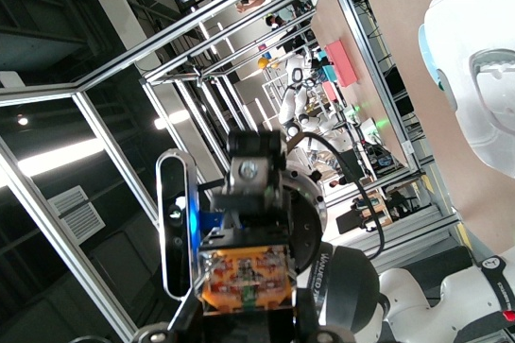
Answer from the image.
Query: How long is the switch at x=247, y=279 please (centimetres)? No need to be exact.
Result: Lengthwise, the switch at x=247, y=279 comes in at around 3 cm.
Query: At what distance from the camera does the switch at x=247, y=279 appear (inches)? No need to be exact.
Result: The depth of the switch at x=247, y=279 is 5 in.
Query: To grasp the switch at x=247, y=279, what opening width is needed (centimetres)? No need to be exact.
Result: A grasp on the switch at x=247, y=279 requires a jaw opening of about 2 cm.
